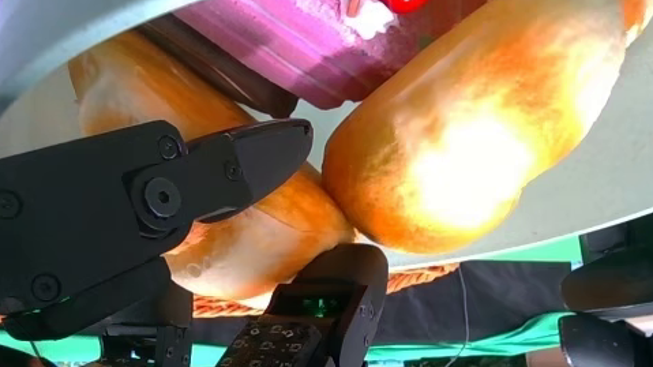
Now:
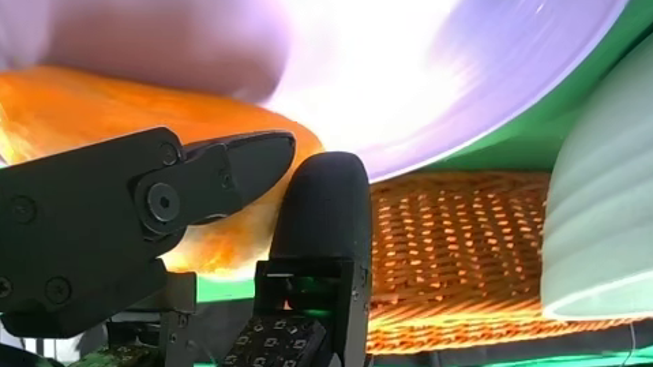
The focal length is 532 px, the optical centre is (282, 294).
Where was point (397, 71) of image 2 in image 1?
out of view
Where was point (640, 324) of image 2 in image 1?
[475, 317]
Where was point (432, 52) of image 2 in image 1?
out of view
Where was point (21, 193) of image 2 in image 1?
on the gripper
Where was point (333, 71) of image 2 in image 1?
out of view
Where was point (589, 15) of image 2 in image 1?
out of view
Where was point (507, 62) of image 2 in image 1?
out of view
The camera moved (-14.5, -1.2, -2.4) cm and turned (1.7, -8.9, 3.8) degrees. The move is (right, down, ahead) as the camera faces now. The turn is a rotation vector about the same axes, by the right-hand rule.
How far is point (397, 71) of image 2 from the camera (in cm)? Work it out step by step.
In image 1: out of view, so can't triangulate
Depth by eye ≈ 18.7 cm
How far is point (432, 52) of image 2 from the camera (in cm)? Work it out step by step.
In image 1: out of view, so can't triangulate
Depth by eye ≈ 17.7 cm
